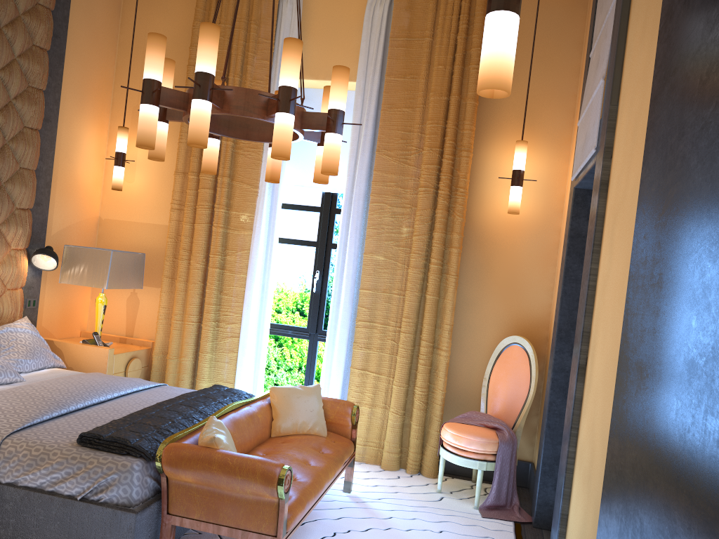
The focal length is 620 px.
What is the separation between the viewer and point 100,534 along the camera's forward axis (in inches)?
107

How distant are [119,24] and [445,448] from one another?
4.50 m

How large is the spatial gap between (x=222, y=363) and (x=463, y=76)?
295cm

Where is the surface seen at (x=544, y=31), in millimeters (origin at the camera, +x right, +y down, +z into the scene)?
(1403, -1902, 4722)

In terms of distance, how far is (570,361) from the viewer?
390 cm

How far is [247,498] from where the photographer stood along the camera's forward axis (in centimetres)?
275

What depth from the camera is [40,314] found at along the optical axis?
16.1 ft

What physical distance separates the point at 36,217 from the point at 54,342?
0.95 meters

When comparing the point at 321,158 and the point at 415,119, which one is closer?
the point at 321,158

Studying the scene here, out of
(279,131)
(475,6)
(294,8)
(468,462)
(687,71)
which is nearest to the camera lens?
(687,71)

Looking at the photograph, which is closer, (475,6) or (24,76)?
(24,76)

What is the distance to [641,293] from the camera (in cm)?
104

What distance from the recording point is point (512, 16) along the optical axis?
157 cm

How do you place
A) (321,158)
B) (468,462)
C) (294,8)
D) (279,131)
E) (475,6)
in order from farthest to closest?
1. (294,8)
2. (475,6)
3. (468,462)
4. (321,158)
5. (279,131)

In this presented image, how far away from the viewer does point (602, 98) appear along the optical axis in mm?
3060

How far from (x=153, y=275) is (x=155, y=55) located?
9.21 ft

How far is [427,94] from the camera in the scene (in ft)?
15.6

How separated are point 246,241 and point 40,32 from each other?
2078 mm

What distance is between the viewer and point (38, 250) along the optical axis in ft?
15.1

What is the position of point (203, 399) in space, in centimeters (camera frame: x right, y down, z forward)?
(-94, 71, 375)

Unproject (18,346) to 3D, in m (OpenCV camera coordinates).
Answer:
(-2.33, 0.44, 4.25)

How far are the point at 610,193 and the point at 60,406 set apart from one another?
9.76 feet

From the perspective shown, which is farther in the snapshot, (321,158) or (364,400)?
(364,400)
